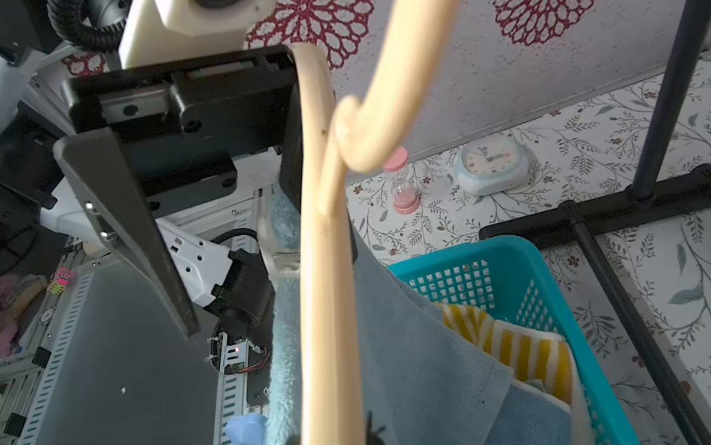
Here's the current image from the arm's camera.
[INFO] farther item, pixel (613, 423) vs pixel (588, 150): pixel (588, 150)
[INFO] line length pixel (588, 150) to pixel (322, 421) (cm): 67.1
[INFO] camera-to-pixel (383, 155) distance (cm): 7.2
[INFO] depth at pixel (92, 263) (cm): 83.9
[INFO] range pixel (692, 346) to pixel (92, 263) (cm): 102.0
